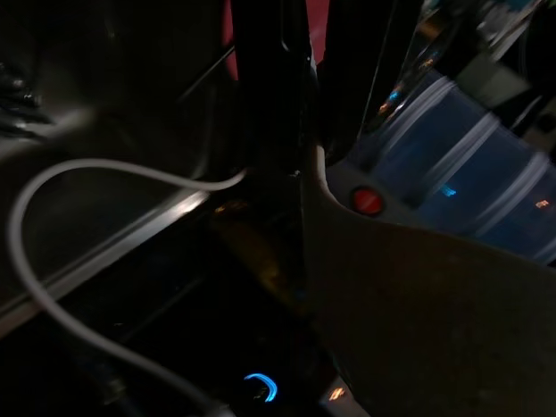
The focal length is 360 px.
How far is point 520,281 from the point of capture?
53 mm

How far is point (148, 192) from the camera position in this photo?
475 mm

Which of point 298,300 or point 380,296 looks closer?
point 380,296

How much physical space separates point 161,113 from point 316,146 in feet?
1.35

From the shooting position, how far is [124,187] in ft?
1.54

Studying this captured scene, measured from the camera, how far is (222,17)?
11.72 inches

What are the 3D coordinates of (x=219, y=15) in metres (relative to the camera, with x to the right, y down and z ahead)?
(-0.049, -0.163, 0.298)

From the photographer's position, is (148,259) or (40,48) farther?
(148,259)

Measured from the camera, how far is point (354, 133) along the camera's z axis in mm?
82

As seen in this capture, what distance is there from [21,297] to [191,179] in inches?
9.31

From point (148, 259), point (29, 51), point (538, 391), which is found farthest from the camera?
point (148, 259)

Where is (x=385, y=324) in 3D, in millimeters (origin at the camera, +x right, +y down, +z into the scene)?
(18, 20, 60)

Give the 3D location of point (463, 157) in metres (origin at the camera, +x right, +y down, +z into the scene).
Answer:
(0.299, -0.082, 0.572)

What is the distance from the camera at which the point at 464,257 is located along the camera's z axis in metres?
0.06

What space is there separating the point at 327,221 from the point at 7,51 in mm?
438

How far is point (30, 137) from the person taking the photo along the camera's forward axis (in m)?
0.44

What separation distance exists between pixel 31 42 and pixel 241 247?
1.176ft

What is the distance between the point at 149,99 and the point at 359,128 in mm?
424

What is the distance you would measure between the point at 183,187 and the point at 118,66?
0.17 metres

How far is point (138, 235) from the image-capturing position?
0.46m

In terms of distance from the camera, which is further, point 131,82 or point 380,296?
point 131,82

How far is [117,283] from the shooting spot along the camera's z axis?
46.4 cm

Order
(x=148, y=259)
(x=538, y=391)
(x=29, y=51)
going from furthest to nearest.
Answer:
(x=148, y=259)
(x=29, y=51)
(x=538, y=391)
